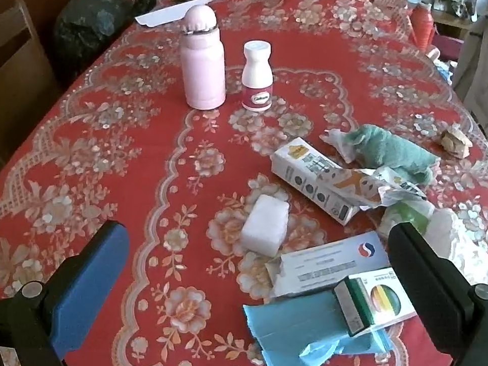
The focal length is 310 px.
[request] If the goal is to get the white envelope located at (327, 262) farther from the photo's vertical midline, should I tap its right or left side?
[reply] left
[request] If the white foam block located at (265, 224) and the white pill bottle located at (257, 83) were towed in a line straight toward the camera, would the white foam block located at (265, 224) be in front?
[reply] yes
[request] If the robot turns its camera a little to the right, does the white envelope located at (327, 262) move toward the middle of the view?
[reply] yes
